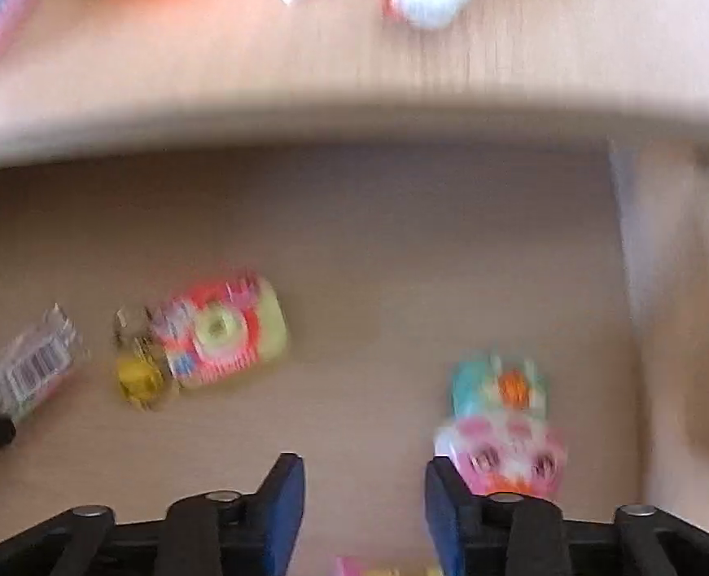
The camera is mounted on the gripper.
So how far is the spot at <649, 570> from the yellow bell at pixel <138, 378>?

approximately 244 mm

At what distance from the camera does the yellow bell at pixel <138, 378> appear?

approximately 266 mm

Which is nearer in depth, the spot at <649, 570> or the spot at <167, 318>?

the spot at <649, 570>

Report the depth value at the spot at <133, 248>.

approximately 300 mm

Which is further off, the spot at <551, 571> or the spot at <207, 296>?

the spot at <207, 296>

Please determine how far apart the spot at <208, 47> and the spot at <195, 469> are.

approximately 180 mm

